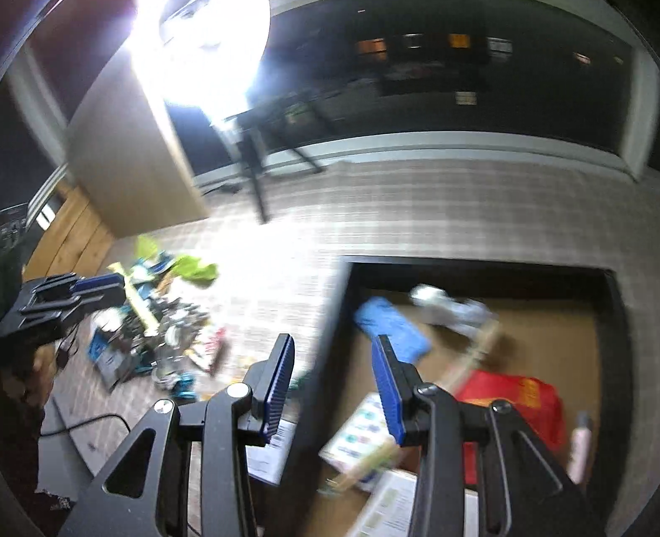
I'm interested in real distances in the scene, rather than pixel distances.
From the spot at (412, 84) to the spot at (136, 113) it is 21.1in.
The spot at (247, 401) is at a depth of 2.8in.
The spot at (323, 106) is at a depth of 16.7in.
Between the spot at (249, 338) and the spot at (380, 127), the one that lies farther from the camera is the spot at (380, 127).
In camera coordinates, the spot at (412, 84) has a depth of 13.7in.
The camera sees the spot at (537, 296) at a depth of 8.3in.
The distance from the camera to the spot at (136, 113) comes out to 13.4in.
